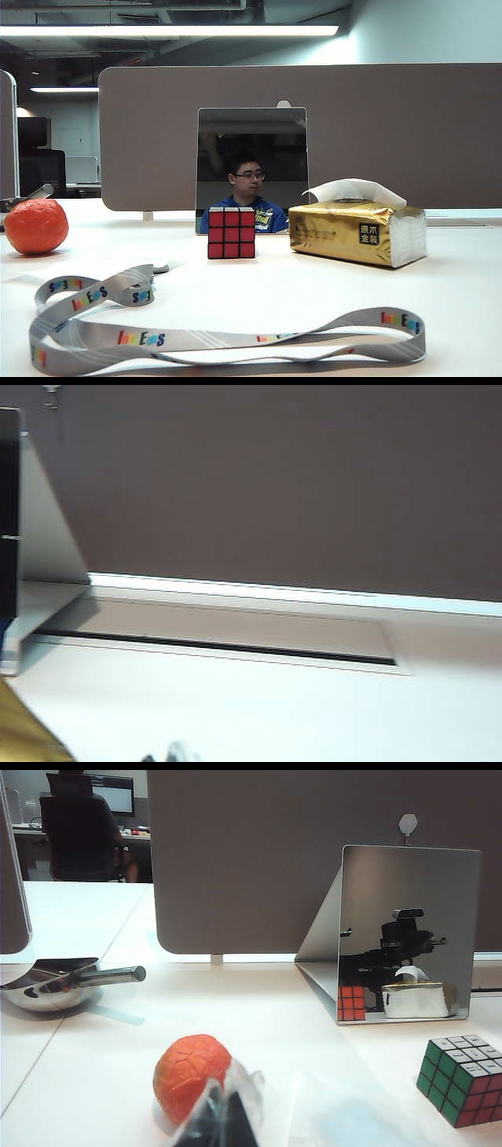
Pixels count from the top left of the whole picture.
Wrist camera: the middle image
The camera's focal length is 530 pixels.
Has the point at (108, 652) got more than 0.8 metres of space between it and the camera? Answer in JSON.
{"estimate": false}
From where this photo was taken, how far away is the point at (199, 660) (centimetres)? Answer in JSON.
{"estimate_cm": 50.6}
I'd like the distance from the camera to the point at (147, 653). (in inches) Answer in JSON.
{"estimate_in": 20.2}
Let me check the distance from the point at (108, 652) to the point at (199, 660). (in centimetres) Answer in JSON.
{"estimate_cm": 8.9}
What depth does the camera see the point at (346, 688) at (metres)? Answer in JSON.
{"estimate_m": 0.480}
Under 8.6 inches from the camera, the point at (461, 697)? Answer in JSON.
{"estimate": false}
